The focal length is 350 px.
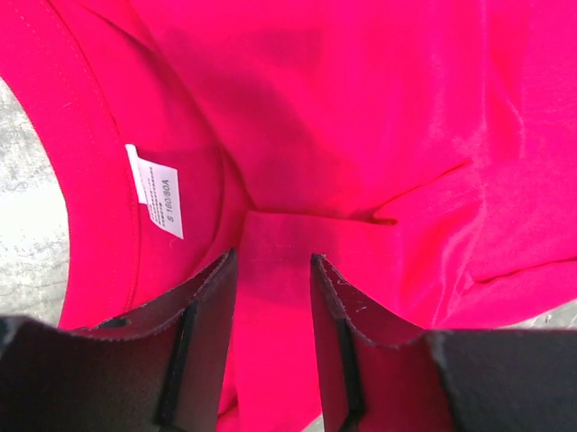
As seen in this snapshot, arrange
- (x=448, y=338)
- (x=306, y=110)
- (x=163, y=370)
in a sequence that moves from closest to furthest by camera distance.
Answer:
(x=448, y=338), (x=163, y=370), (x=306, y=110)

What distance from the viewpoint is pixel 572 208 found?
0.259m

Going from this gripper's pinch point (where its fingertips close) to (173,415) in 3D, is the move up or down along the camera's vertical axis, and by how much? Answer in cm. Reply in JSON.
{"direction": "down", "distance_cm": 2.4}

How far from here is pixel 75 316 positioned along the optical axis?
15.5 cm

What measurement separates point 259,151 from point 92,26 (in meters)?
0.071

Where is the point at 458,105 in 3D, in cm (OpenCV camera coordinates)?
(8.6, -5.7, 17.6)

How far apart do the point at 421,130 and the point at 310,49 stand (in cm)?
7.1

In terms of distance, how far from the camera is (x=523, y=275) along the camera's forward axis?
0.862ft

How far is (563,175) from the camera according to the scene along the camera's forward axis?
0.240 meters

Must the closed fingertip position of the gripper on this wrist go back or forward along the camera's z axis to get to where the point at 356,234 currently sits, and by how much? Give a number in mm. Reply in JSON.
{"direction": "forward", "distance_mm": 22}

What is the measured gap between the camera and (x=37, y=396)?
0.038 m

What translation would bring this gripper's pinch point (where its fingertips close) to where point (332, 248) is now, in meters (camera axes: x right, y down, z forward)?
(0.028, -0.003, 0.024)

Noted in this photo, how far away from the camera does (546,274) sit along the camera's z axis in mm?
273

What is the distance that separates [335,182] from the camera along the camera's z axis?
0.547 ft

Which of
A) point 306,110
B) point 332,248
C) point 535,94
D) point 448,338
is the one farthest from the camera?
point 535,94

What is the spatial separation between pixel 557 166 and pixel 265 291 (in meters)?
0.214

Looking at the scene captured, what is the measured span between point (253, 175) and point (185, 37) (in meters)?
0.058

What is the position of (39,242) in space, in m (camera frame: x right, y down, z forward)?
(-0.101, 0.010, 0.142)

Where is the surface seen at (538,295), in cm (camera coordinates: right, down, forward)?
(20.0, 6.2, 27.8)

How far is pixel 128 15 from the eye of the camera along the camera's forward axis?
4.50 inches

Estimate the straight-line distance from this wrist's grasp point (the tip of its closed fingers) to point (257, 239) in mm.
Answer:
20

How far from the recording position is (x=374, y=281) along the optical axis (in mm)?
178

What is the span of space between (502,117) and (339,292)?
0.524 ft

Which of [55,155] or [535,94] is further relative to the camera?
[535,94]

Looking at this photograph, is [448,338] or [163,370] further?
[163,370]

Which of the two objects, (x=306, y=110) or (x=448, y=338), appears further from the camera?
(x=306, y=110)

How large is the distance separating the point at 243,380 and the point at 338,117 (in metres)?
0.149
